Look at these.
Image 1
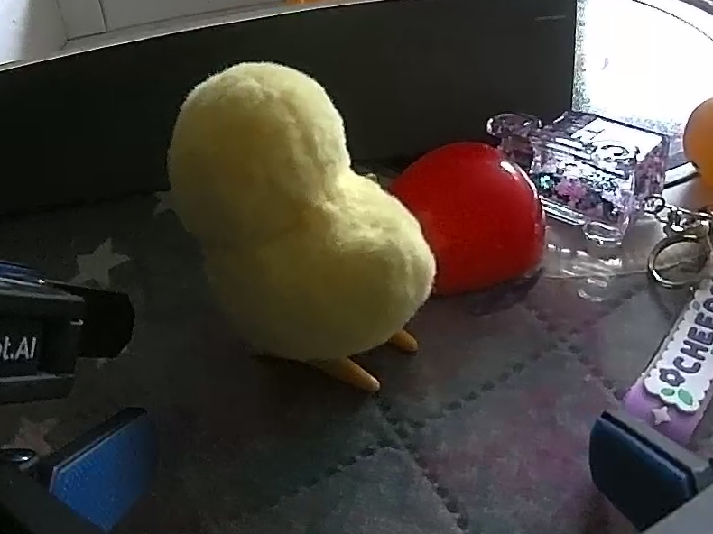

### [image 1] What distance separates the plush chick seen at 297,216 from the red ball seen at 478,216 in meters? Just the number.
0.068

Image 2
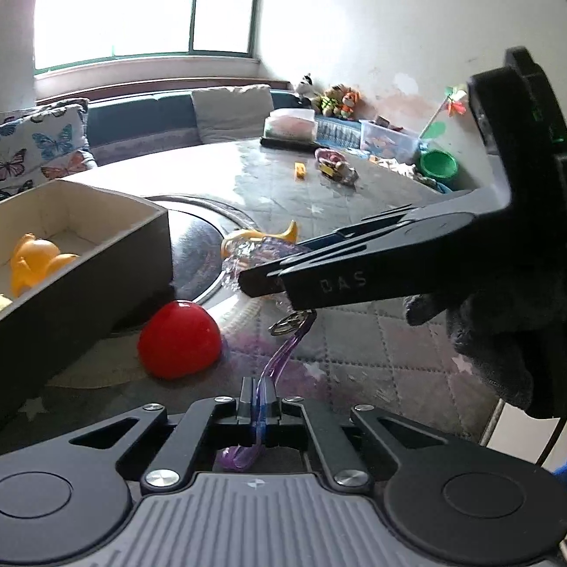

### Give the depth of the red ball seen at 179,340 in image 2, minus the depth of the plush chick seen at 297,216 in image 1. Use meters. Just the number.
0.047

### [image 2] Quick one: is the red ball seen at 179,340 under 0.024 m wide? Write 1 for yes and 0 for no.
0

